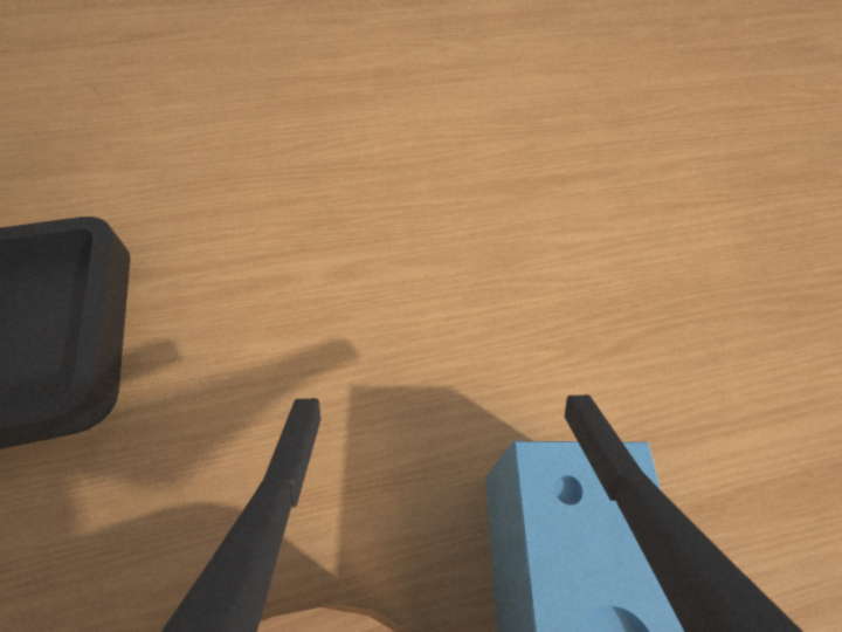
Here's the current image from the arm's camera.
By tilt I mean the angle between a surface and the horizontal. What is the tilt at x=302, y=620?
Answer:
About 0°.
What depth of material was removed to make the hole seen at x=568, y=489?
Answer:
About 0.3 centimeters.
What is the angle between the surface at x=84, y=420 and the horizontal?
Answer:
About 90°.
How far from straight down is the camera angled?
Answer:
About 31°.
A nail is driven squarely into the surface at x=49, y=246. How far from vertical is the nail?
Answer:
About 90°.
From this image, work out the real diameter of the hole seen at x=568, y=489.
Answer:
About 0.8 centimeters.
